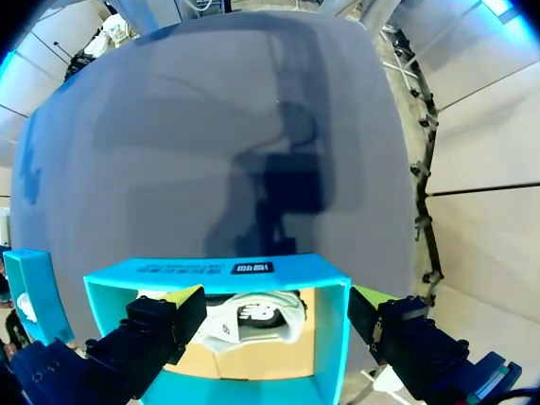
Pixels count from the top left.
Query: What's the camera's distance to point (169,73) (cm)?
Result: Approx. 34.9 centimeters
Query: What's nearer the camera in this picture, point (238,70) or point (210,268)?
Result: Point (210,268)
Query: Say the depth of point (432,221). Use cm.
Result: Approx. 100.8 centimeters
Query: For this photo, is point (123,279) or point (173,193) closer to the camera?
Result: Point (123,279)
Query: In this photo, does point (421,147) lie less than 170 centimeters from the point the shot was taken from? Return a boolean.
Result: True
